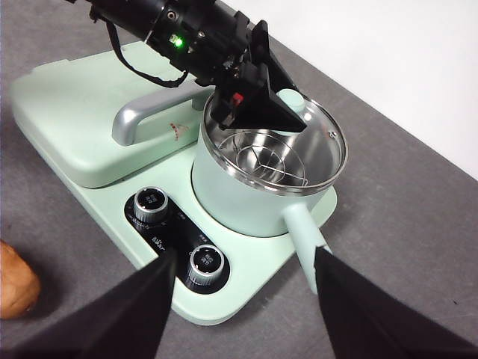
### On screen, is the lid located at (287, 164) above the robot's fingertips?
Yes.

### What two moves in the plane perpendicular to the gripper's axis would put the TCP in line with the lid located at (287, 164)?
It's 0.052 m right and 0.059 m down in the gripper's frame.

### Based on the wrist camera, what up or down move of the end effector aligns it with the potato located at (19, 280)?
Should be 0.116 m down.

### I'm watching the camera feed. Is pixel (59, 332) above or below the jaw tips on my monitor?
In the photo, pixel (59, 332) is below the jaw tips.

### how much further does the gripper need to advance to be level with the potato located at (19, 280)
0.137 m.

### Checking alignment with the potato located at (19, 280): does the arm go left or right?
Left, judging by the image.

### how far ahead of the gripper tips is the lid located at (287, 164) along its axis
I'd say 0.281 m.

